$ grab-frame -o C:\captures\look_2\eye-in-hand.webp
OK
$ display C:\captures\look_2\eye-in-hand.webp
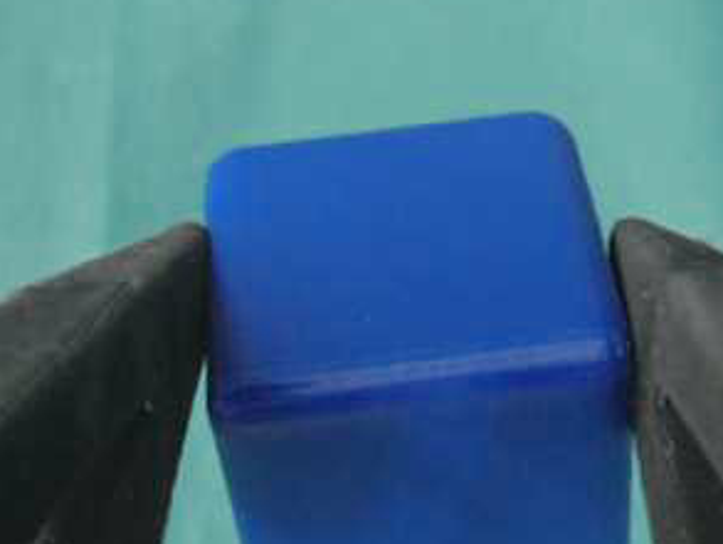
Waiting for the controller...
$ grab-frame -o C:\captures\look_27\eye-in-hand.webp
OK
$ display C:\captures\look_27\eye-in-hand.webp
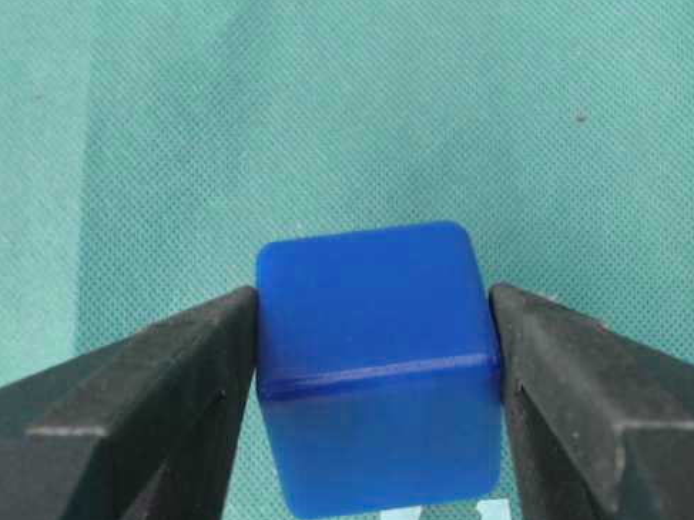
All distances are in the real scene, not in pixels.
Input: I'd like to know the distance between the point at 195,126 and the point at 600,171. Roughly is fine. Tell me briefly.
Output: About 100 millimetres apart.
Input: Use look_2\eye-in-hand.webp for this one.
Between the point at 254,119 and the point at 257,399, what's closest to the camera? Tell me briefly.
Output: The point at 257,399 is the nearer one.
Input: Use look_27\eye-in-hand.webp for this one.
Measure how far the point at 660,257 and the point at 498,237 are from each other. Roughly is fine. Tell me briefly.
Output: roughly 40 millimetres
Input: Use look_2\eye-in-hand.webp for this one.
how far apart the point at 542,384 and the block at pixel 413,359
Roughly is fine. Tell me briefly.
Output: About 11 millimetres, straight-line.
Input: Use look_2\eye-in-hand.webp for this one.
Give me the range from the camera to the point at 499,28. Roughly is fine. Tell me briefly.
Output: 405 millimetres from the camera.
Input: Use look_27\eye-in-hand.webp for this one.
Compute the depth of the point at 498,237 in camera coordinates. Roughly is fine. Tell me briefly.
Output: Estimated at 223 millimetres.
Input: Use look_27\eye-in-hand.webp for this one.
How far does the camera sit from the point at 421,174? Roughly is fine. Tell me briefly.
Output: Roughly 226 millimetres from the viewpoint.
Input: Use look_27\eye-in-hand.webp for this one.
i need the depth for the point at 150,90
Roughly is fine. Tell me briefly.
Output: Approximately 229 millimetres.
